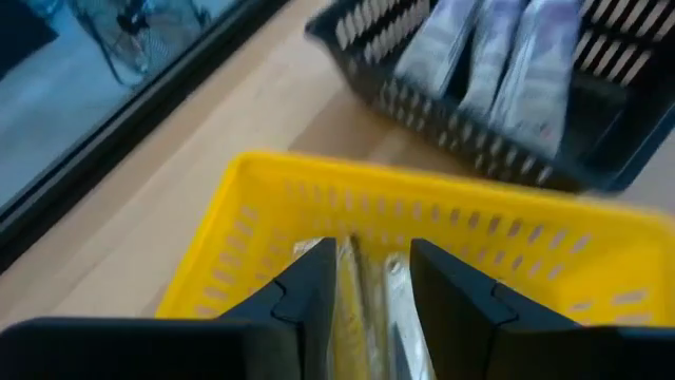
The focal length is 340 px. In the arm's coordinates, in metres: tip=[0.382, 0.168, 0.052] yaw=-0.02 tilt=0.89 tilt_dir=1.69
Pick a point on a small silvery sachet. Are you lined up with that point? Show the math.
Small silvery sachet: pixel (531, 101)
Going straight down, the gripper lands at: (381, 284)
Error right in the image ≈ 0.076 m
Error up in the image ≈ 0.078 m
Image right, in the arm's axes = (cos(yaw), sin(yaw)) = (cos(-0.02), sin(-0.02)) = (1.000, -0.020)
Image up, in the arm's axes = (-sin(yaw), cos(yaw)) = (0.020, 1.000)
Move = error right × image right + error up × image up = 0.076 × (1.000, -0.020) + 0.078 × (0.020, 1.000) = (0.078, 0.076) m
Target = tip + move = (0.382, 0.168) + (0.078, 0.076) = (0.460, 0.244) m
Distance to move = √(0.078² + 0.076²) = 0.109 m
Lined up (within 0.02 m)? 0.109 ≥ 0.02, so no
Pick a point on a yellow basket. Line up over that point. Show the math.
Yellow basket: pixel (580, 252)
Going straight down, the gripper lands at: (381, 284)
Error right in the image ≈ 0.070 m
Error up in the image ≈ 0.002 m
Image right, in the arm's axes = (cos(yaw), sin(yaw)) = (cos(-0.02), sin(-0.02)) = (1.000, -0.020)
Image up, in the arm's axes = (-sin(yaw), cos(yaw)) = (0.020, 1.000)
Move = error right × image right + error up × image up = 0.070 × (1.000, -0.020) + 0.002 × (0.020, 1.000) = (0.070, 0.001) m
Target = tip + move = (0.382, 0.168) + (0.070, 0.001) = (0.452, 0.169) m
Distance to move = √(0.070² + 0.001²) = 0.070 m
Already lined up (within 0.02 m)? 0.070 ≥ 0.02, so no
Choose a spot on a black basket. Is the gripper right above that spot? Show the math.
Black basket: pixel (619, 109)
Going straight down, the gripper lands at: (381, 284)
Error right in the image ≈ 0.128 m
Error up in the image ≈ 0.087 m
Image right, in the arm's axes = (cos(yaw), sin(yaw)) = (cos(-0.02), sin(-0.02)) = (1.000, -0.020)
Image up, in the arm's axes = (-sin(yaw), cos(yaw)) = (0.020, 1.000)
Move = error right × image right + error up × image up = 0.128 × (1.000, -0.020) + 0.087 × (0.020, 1.000) = (0.130, 0.084) m
Target = tip + move = (0.382, 0.168) + (0.130, 0.084) = (0.512, 0.252) m
Distance to move = √(0.130² + 0.084²) = 0.155 m
Lined up (within 0.02 m)? 0.155 ≥ 0.02, so no
